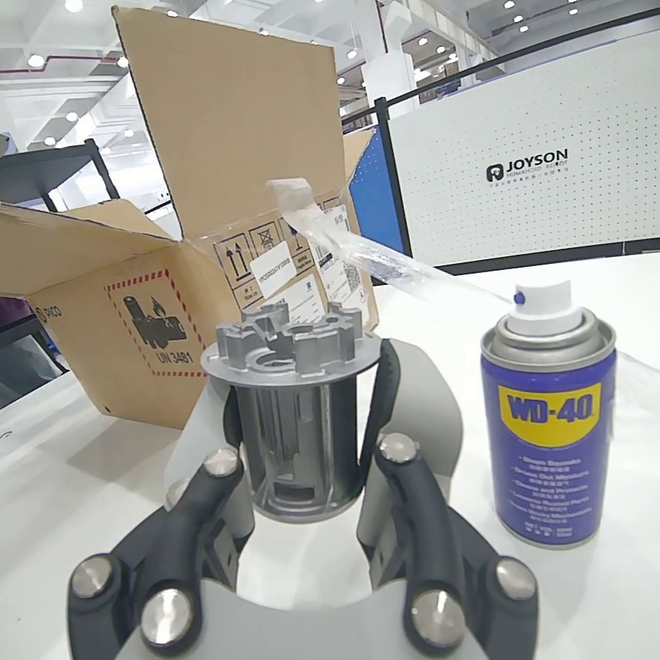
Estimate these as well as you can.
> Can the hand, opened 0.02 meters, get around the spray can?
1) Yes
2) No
2
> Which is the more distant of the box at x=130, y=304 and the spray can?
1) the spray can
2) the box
2
